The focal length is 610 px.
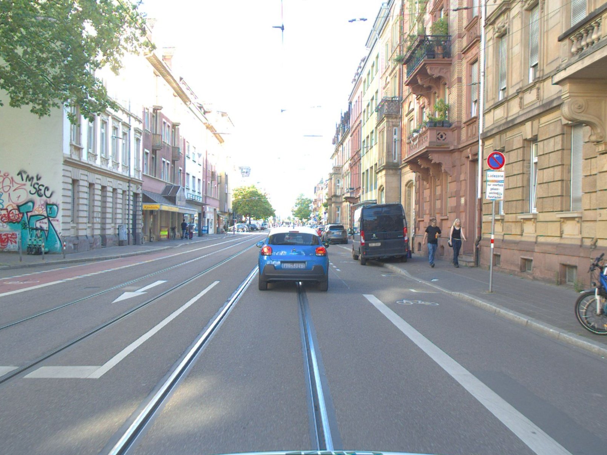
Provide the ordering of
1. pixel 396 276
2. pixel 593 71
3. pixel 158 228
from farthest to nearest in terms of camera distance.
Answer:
pixel 158 228
pixel 396 276
pixel 593 71

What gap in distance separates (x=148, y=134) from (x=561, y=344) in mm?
42439

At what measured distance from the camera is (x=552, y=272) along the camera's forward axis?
16.2m

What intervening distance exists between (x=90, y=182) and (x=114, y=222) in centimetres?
577

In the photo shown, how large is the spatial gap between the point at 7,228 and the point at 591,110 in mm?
25865

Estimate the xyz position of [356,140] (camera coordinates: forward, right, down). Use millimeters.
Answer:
(66439, 5711, -9016)

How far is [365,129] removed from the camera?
5680cm

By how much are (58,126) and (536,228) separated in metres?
22.1

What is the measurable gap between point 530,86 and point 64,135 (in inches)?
836

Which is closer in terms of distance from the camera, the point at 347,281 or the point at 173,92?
the point at 347,281

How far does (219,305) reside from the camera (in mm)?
11800

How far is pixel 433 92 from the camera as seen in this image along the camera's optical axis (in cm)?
2978

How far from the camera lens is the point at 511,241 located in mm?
19240

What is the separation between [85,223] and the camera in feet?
106

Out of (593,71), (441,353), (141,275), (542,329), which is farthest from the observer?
(141,275)

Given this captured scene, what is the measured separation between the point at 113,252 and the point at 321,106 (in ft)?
50.4

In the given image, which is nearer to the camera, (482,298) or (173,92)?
(482,298)

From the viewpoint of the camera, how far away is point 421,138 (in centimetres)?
2767

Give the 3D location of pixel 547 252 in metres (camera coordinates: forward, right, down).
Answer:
(16.57, 6.60, 0.64)

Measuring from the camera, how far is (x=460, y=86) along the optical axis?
2529cm

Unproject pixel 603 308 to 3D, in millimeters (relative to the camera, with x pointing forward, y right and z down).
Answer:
(8772, 4285, 1096)

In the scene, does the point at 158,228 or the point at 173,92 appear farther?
the point at 173,92

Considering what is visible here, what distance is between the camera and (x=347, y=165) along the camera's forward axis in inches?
3010
